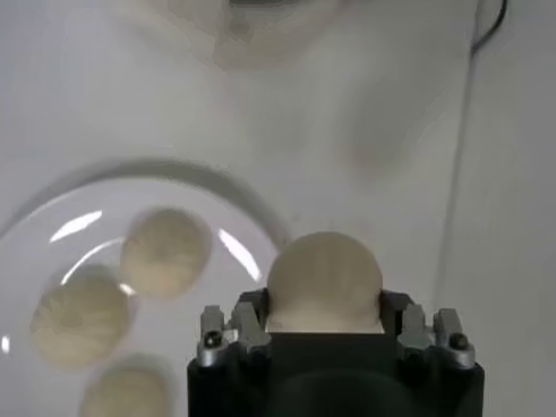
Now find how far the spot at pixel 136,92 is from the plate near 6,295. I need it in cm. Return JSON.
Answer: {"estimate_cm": 25}
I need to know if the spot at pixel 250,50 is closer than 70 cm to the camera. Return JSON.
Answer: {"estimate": true}
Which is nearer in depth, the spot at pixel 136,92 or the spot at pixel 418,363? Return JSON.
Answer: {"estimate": "spot at pixel 418,363"}
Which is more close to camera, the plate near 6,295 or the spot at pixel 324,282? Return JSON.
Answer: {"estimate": "spot at pixel 324,282"}
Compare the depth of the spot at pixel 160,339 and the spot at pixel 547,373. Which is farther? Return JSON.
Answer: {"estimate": "spot at pixel 547,373"}
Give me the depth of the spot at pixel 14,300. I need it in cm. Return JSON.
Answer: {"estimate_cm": 39}
